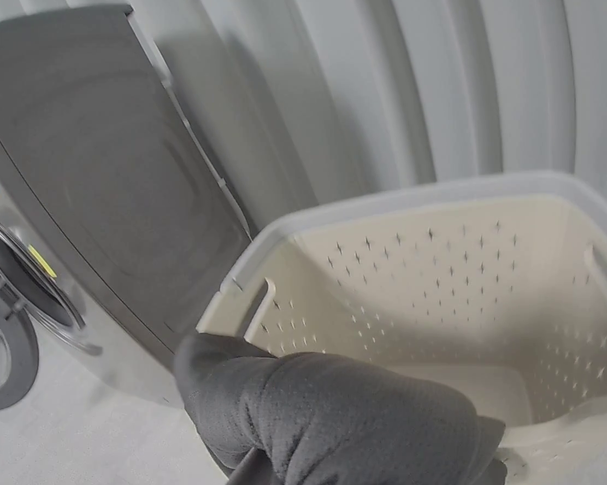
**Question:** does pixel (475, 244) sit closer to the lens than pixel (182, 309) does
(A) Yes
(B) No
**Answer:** A

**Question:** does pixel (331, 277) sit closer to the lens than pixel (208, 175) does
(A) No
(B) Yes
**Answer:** B

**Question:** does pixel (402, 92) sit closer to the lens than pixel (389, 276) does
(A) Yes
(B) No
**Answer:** B

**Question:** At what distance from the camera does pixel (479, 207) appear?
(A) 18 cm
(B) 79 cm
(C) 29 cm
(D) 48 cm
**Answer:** C

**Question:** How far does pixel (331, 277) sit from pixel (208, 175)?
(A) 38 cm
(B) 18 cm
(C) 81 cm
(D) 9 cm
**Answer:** A

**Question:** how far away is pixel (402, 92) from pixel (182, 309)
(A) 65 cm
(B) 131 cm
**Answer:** A

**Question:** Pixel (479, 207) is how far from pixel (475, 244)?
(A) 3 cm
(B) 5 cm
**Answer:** B

